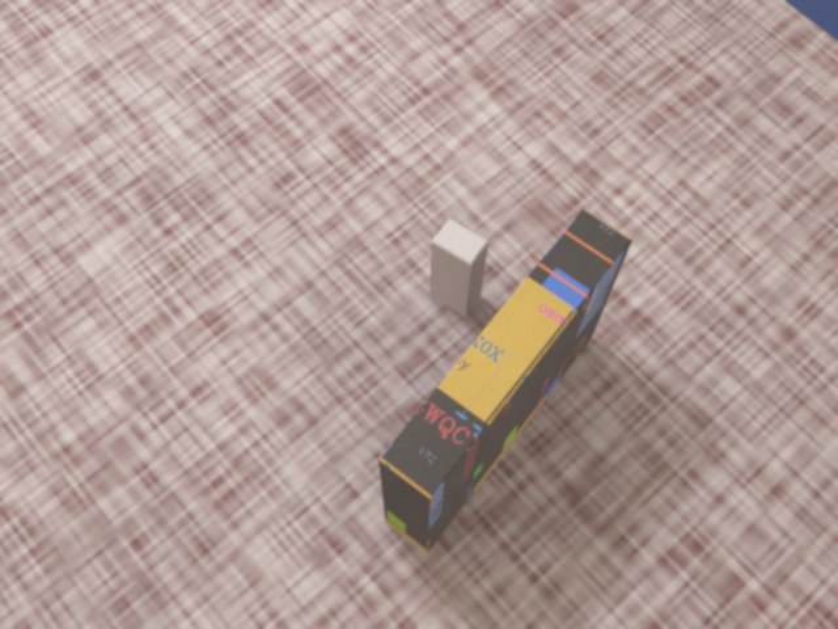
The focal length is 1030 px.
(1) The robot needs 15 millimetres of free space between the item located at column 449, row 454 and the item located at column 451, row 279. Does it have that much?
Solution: Yes.
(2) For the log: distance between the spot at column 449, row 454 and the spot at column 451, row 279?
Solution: 122 millimetres.
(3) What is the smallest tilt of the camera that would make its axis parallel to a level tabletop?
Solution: 66 degrees.
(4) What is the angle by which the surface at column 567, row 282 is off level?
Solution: 0 degrees.
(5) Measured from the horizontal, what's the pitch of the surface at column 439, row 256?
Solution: 90 degrees.
